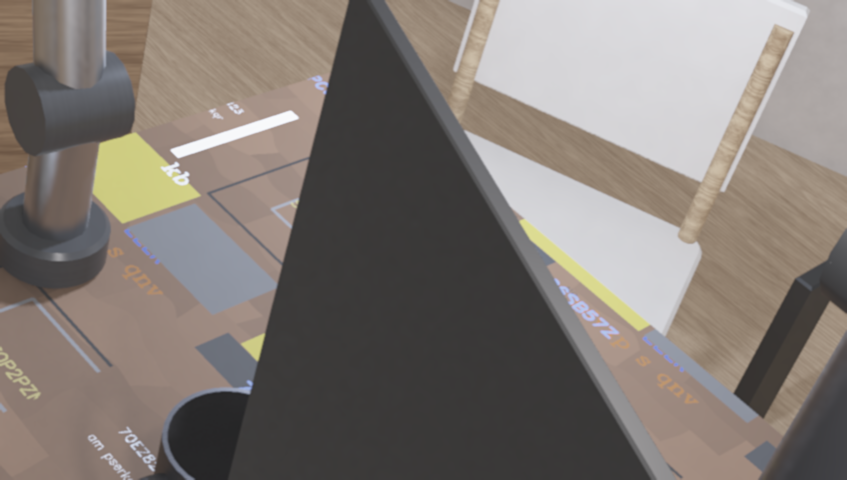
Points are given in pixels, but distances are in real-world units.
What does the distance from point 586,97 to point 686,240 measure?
0.251m

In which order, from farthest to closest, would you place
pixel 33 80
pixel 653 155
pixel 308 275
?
pixel 653 155
pixel 33 80
pixel 308 275

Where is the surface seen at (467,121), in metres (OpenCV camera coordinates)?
(0.091, -0.241, 3.099)

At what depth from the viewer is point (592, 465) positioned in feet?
1.539

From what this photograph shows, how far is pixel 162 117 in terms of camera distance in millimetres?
2855

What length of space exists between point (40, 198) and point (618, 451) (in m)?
0.719

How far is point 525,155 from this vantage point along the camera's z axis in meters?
3.057

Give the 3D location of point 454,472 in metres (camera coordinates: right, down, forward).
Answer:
(0.012, 0.085, 0.557)

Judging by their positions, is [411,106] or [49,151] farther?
[49,151]

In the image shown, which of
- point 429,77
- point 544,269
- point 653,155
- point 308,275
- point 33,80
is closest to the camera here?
point 544,269

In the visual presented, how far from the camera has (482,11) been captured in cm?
209.7

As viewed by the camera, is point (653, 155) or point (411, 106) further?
point (653, 155)

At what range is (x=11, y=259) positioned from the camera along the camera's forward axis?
110.7 centimetres

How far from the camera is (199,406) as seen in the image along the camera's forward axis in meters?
0.951

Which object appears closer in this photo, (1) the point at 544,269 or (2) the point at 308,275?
(1) the point at 544,269

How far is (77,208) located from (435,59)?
2.199 metres

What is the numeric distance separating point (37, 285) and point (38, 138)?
131 millimetres

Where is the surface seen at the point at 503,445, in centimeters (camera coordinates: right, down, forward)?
(2.8, 7.0, 52.1)

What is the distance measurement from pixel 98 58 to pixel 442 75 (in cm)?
220.1

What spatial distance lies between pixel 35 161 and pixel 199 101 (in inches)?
73.64

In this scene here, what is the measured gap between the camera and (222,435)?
0.979 m

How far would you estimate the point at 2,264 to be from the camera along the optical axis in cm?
111.8

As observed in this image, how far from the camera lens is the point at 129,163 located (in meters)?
1.253
